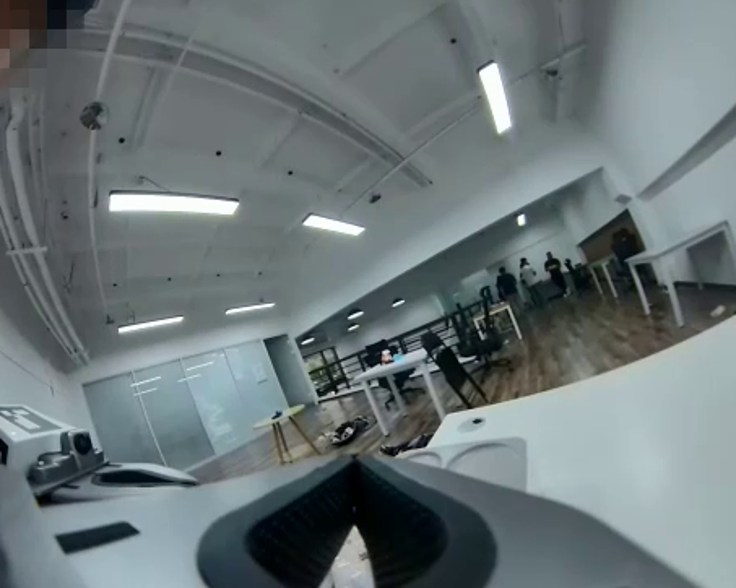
Query: What is the distance between the camera and the point at column 187, row 361, in meters?
Result: Around 4.39 m
Query: The point at column 260, row 211 and the point at column 257, row 439: which one is nearer to the camera?
Result: The point at column 260, row 211
Query: The point at column 252, row 147 and the point at column 510, row 132: distance, in meters?
Result: Around 3.93 m
Query: Which object, the point at column 312, row 200 or the point at column 252, row 147, has more distance to the camera?
Result: The point at column 312, row 200
Query: Tell me the distance from the viewpoint to the point at column 510, row 132. Use meters.
Result: Around 3.53 m
Query: Tell me the distance from the viewpoint to the point at column 301, row 135. Use meters.
Result: Around 2.69 m
